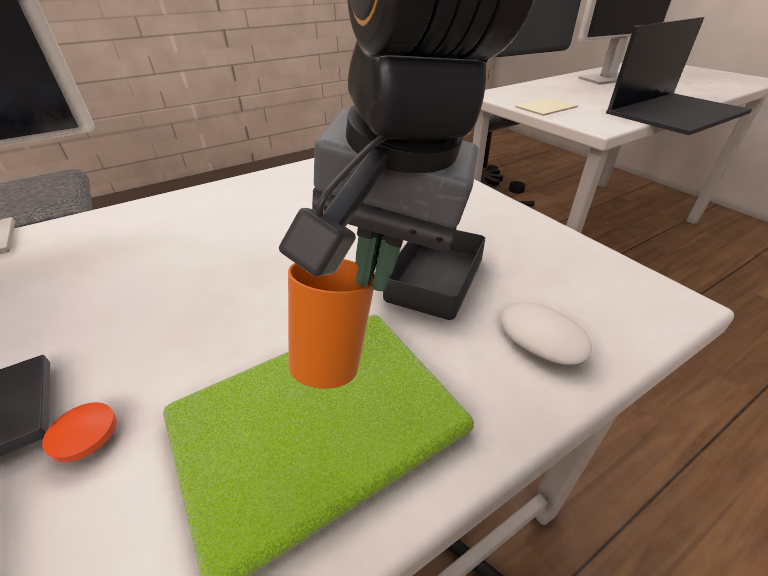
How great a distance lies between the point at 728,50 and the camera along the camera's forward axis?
2184 mm

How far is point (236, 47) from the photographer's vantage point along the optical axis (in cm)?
240.4

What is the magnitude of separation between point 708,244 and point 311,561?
100.76 inches

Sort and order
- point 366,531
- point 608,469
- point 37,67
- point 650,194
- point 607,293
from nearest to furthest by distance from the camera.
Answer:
point 366,531 < point 607,293 < point 37,67 < point 608,469 < point 650,194

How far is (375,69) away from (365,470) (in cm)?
35.7

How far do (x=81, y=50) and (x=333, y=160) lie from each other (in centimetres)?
262.3

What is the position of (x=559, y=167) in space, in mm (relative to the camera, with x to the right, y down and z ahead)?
(1288, -885, 2946)

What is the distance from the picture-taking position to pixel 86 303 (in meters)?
0.649

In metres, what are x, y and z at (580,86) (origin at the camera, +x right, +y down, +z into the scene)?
(0.889, -0.912, 1.815)

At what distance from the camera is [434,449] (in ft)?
1.395

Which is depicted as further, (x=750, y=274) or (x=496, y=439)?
(x=750, y=274)

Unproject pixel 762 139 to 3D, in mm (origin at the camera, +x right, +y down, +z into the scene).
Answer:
(2068, -811, 2192)

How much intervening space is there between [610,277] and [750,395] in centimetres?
120.9

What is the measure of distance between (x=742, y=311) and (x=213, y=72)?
118.06 inches

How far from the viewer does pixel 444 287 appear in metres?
0.662

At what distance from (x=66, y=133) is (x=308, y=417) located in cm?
75.2

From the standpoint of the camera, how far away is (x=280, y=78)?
262.6 cm

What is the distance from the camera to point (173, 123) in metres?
2.437

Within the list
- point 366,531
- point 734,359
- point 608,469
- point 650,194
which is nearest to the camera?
point 366,531

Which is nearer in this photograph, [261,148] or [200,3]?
[200,3]

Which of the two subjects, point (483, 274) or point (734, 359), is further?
point (734, 359)

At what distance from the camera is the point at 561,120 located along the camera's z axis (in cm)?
143.9

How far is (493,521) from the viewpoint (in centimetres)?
109.7
